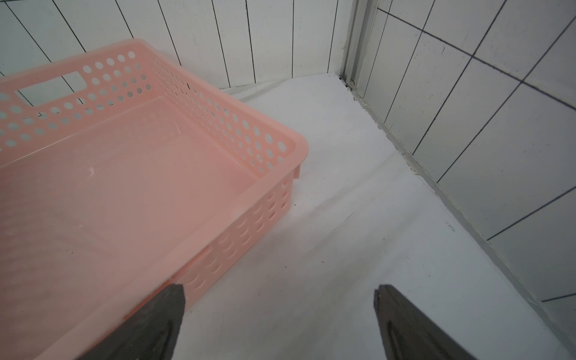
<question>Ranking the surface at <452, 114> and the surface at <443, 214> by distance from the camera, which comes out farther?</question>
<answer>the surface at <452, 114></answer>
<question>I want to know how far the surface at <84, 175> is from the camera.</question>
<answer>Estimated at 0.239 meters.</answer>
<question>How far away does the surface at <118, 159> sit from the point where this was shot?</question>
<answer>It's roughly 0.254 meters from the lens.</answer>
<question>Estimate the camera's range to the surface at <255, 64>.</question>
<answer>Roughly 0.381 meters.</answer>
